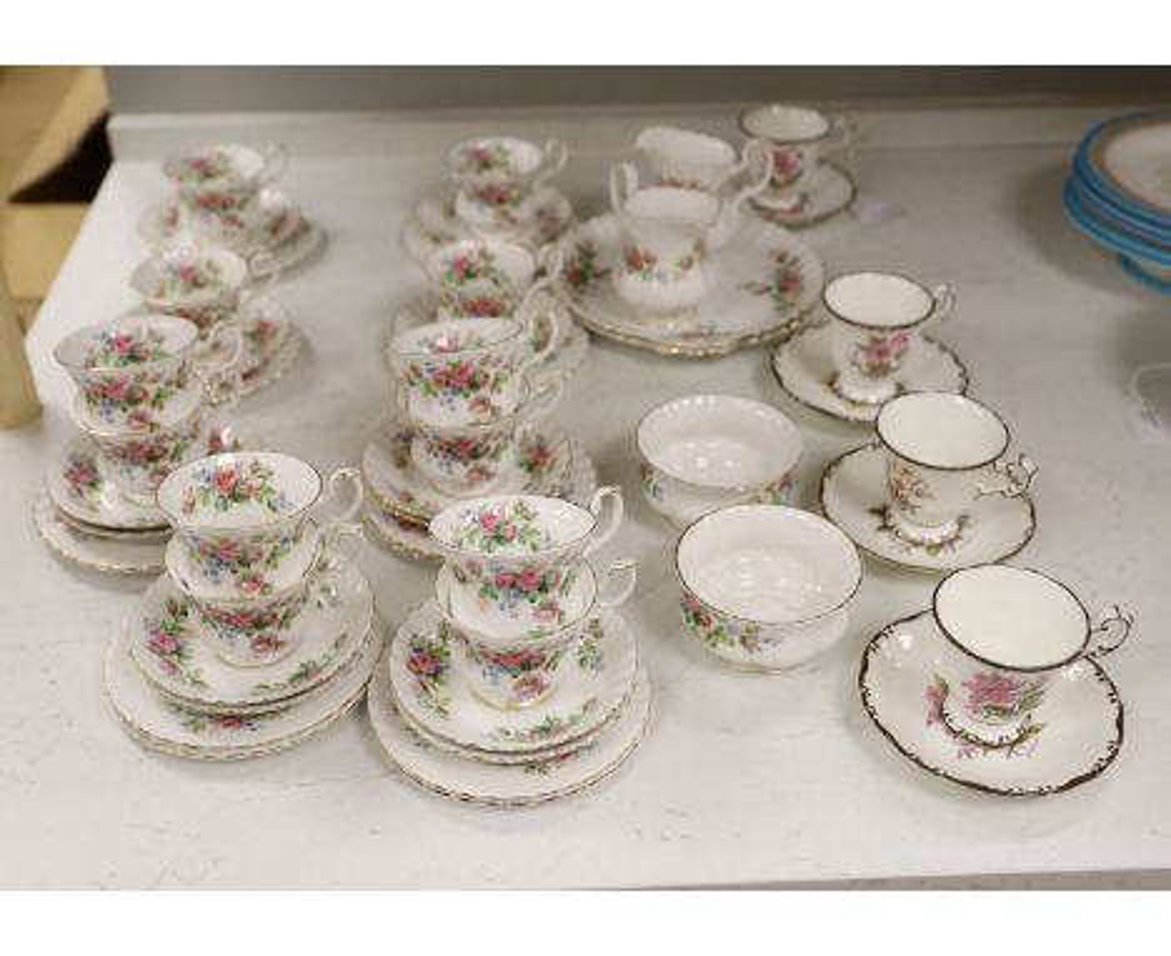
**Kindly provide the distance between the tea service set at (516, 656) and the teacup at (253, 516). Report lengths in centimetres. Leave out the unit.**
18.3

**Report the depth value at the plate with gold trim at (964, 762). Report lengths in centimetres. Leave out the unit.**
116.2

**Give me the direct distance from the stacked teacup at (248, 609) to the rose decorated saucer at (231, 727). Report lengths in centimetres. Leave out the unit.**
6.6

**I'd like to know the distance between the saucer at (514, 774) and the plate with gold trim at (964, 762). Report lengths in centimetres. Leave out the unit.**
24.7

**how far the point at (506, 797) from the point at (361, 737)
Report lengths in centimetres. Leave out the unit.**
10.3

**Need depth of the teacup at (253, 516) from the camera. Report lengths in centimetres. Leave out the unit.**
121.8

